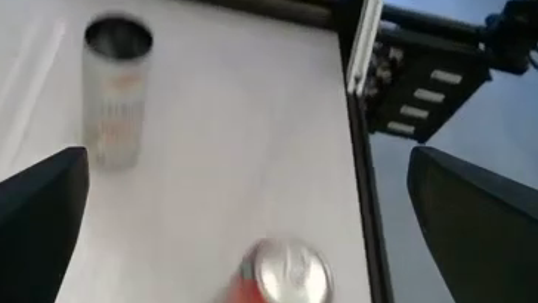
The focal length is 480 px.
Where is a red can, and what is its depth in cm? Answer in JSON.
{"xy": [277, 290], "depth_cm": 30.5}
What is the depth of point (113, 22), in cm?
38.5
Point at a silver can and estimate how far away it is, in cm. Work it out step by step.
Position in the image: (116, 92)
Endpoints: (82, 87), (145, 95)
Span in pixels = sqrt((145 - 82)^2 + (95 - 87)^2) = 64 px
Physical span: about 5.2 cm
Depth = focal length * physical span / span in pixels = 480 * 5.2 / 64 = 39.0 cm
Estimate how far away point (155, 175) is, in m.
0.48
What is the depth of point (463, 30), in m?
0.71
